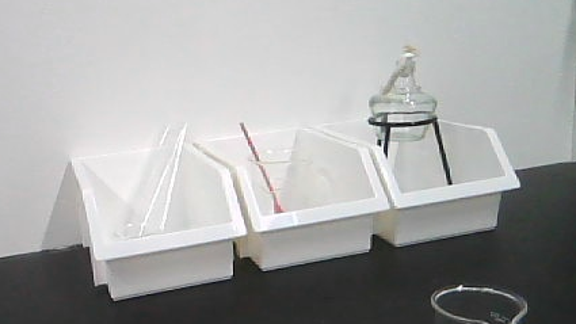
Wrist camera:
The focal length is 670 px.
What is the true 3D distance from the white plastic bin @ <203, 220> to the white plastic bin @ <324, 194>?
I get 163mm.
